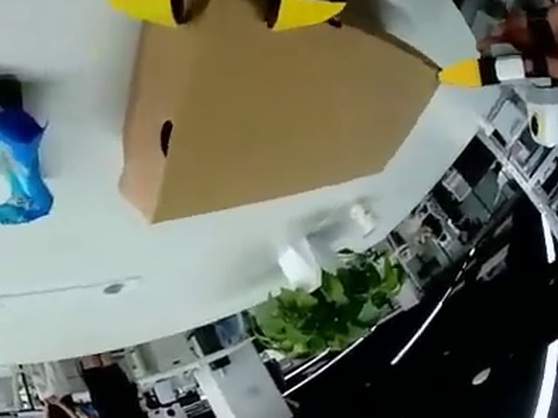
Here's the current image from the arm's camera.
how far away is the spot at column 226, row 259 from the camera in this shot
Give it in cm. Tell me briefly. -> Close to 59.0 cm.
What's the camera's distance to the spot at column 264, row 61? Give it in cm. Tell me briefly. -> Around 12.7 cm.
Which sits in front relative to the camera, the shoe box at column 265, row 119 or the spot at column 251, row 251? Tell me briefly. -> The shoe box at column 265, row 119 is closer.
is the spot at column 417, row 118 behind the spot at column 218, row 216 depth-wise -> no
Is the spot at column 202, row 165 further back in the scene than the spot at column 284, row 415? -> no
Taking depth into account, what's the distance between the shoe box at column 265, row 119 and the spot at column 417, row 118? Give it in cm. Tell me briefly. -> Looks like 21.1 cm.
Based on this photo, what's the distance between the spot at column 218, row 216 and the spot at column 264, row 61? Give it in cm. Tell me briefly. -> About 32.2 cm apart.
